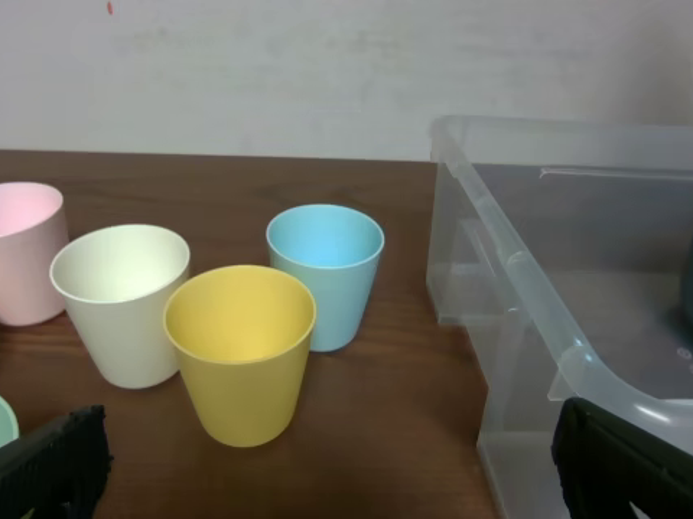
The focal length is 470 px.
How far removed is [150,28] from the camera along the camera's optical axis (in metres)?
0.503

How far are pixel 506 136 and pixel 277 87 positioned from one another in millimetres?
303

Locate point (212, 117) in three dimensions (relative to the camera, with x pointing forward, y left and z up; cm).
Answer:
(56.4, 16.4, 17.4)

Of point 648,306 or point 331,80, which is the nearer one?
point 648,306

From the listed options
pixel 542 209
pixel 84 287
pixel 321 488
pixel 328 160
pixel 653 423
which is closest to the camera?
pixel 653 423

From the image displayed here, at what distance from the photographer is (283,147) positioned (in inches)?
23.35

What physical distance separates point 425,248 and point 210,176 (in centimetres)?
26.6

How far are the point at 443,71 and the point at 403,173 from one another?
0.127 m

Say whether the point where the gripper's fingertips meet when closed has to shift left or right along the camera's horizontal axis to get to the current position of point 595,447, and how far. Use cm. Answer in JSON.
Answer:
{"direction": "right", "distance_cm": 4.9}

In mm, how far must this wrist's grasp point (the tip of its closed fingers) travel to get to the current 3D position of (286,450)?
191

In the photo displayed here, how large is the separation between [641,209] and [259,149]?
0.417 m

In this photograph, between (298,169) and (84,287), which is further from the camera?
(298,169)

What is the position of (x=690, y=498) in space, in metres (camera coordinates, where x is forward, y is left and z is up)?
(0.063, -0.045, -0.031)

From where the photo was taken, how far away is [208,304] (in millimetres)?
262

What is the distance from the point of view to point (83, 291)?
27.8 centimetres

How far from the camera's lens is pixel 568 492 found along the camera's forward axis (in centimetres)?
9.2

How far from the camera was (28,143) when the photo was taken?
0.562 metres

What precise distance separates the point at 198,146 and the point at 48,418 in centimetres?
39.4

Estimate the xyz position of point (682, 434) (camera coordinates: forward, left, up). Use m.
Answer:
(0.140, -0.097, -0.051)

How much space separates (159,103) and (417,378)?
0.445m

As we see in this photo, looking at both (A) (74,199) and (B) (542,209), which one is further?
(A) (74,199)

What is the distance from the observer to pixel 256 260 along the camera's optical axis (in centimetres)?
41.7

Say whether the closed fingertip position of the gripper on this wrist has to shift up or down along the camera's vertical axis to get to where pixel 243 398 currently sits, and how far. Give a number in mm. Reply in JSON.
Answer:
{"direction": "down", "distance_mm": 36}

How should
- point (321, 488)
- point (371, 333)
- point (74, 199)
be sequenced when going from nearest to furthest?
point (321, 488) → point (371, 333) → point (74, 199)

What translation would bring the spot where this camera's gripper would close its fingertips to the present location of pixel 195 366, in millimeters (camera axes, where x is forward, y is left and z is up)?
(120, 65, -16)

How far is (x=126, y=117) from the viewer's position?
55.4 centimetres

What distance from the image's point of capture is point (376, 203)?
0.518 meters
